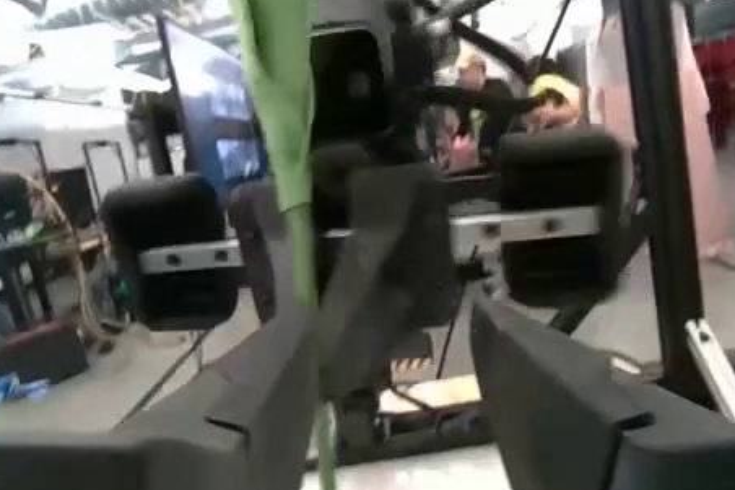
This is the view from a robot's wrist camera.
Please check if the fingers are aligned to the green stem located at (306, 284) within 4 cm. Write 1 for yes and 0 for no.
Answer:
1
how much further does the gripper need to advance to be level with the green stem located at (306, 284)
Report lengths in cm.
Answer:
I'd say 3.7 cm.
